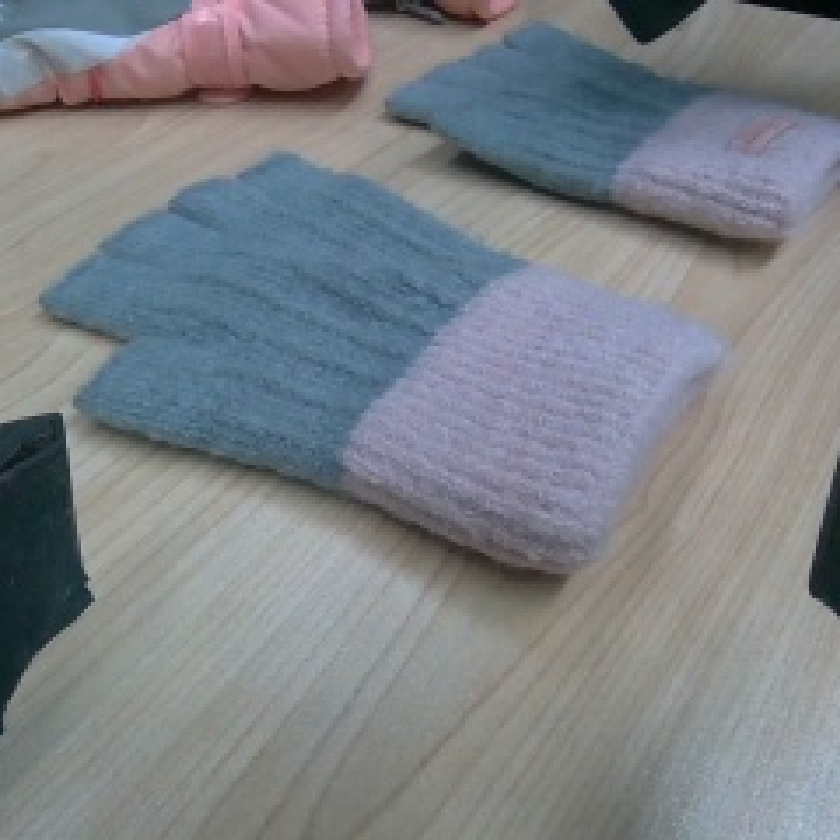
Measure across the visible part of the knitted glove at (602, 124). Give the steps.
Actual size ≈ 14.6 cm
Edge pixels: (436, 70), (825, 198)
Apparent size = sqrt((825 - 436)^2 + (198 - 70)^2) = 410 px
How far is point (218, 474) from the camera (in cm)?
16.1
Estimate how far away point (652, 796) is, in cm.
11.4
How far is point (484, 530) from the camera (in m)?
0.137
